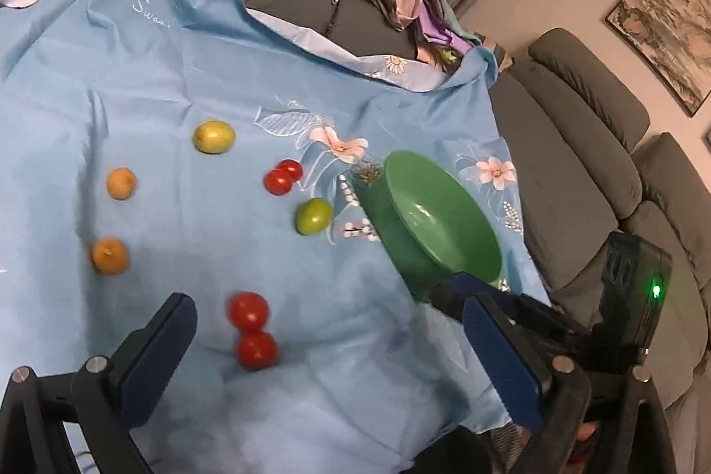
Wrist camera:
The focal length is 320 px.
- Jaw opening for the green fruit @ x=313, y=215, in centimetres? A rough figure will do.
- 4 cm.
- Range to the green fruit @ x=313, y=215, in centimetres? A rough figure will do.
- 32 cm.
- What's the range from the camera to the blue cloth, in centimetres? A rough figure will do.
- 27 cm.
